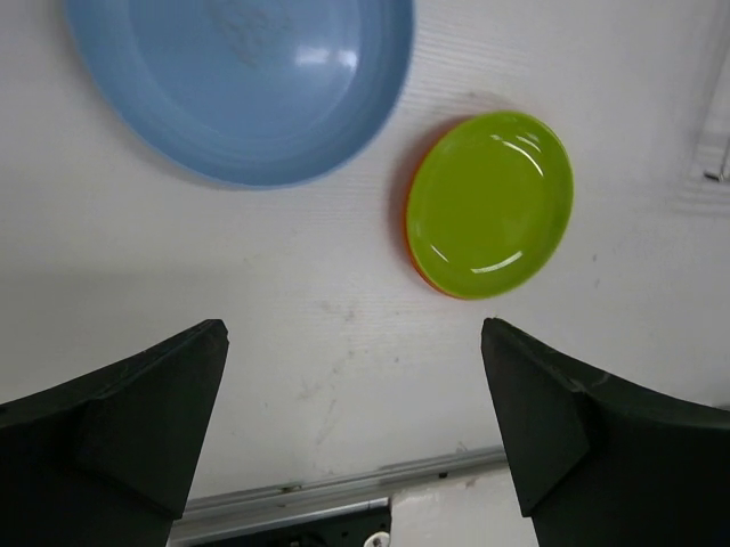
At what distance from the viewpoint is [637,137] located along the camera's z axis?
0.405m

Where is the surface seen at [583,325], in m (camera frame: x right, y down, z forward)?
(0.222, 0.047, 0.458)

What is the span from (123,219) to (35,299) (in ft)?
0.251

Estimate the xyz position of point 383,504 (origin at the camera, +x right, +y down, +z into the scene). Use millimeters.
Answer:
(16, 225, 445)

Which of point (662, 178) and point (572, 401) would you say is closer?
point (572, 401)

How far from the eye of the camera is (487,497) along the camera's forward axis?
49.0cm

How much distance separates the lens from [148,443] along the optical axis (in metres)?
0.098

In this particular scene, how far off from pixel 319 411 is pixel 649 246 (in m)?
0.369

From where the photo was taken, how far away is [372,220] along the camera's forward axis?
346 millimetres

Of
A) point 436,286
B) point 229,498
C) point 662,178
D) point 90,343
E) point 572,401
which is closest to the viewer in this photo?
point 572,401

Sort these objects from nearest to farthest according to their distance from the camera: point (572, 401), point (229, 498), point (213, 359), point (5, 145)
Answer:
1. point (572, 401)
2. point (213, 359)
3. point (5, 145)
4. point (229, 498)

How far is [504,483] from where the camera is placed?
49.1 cm

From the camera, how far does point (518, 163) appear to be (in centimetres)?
36.0

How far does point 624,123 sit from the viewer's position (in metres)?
0.395

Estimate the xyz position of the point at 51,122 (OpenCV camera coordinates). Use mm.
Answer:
(-186, -93, 260)

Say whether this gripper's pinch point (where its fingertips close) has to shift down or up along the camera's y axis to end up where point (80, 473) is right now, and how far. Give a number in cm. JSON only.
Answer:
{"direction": "down", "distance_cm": 1.7}

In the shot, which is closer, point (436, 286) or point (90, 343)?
point (90, 343)

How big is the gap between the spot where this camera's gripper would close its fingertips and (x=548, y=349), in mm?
64

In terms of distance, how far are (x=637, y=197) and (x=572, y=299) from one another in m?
0.115

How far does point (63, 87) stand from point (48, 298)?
0.132 metres

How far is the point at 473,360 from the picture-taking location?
424mm

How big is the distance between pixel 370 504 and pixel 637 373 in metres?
0.338

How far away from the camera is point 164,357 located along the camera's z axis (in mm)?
107

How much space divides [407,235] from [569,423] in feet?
0.850

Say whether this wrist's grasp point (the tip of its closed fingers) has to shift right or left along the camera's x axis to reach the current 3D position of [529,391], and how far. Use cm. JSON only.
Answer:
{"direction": "right", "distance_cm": 4.4}

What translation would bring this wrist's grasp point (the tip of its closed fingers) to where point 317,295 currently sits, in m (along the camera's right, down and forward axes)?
(-0.034, -0.004, 0.201)

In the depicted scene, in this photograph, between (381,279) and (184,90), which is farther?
(381,279)
